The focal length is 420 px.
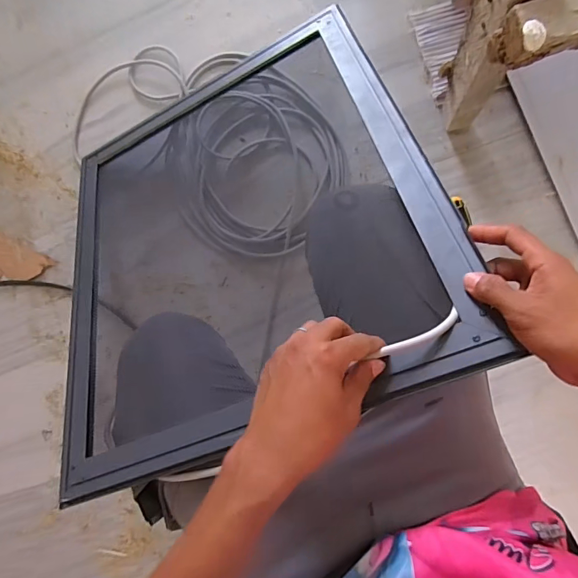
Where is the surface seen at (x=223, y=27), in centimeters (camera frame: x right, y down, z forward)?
(-12.2, -48.6, 77.5)

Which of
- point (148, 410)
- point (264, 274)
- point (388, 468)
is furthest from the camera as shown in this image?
point (264, 274)

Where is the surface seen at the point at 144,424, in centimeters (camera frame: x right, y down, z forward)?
(-15.9, 14.9, 46.0)

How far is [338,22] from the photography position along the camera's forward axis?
59.7cm

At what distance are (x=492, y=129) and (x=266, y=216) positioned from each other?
0.433 m

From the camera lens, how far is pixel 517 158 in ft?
2.411

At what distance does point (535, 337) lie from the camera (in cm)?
30.4

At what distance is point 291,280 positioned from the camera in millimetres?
724

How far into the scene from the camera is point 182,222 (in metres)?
0.737

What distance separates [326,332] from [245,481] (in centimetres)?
12.5

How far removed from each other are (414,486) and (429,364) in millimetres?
144

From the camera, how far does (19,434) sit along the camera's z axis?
2.492ft

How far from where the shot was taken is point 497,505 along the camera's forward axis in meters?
0.396

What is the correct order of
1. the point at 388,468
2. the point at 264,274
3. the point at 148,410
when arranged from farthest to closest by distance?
the point at 264,274
the point at 148,410
the point at 388,468

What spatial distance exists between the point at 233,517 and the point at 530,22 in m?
0.457

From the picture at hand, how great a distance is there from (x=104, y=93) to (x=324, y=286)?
2.046 feet

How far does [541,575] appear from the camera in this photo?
1.046 ft

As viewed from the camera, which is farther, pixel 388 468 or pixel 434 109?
pixel 434 109

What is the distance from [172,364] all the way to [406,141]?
363mm

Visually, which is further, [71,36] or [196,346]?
[71,36]

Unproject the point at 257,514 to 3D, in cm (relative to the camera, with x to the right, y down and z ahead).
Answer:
(-2.0, 14.8, 27.3)

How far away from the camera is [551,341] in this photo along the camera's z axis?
0.298 m

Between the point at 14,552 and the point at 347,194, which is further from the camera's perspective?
the point at 14,552
